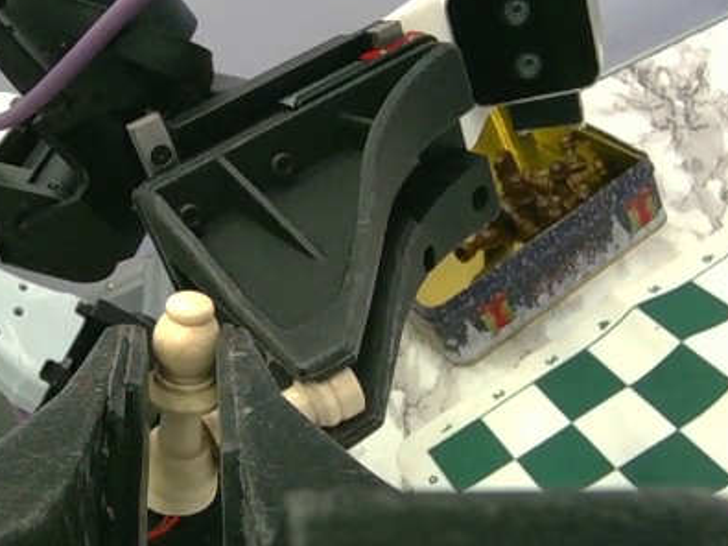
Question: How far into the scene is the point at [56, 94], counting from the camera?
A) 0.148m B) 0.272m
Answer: B) 0.272m

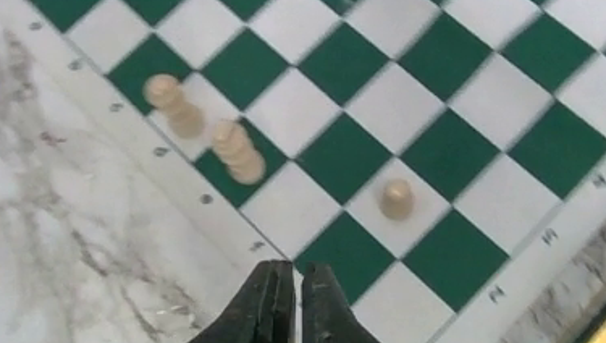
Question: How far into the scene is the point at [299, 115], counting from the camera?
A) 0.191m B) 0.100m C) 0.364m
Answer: C) 0.364m

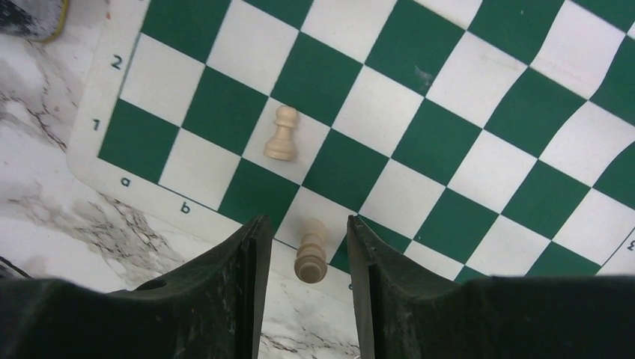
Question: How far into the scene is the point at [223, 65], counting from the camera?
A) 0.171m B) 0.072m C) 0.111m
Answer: A) 0.171m

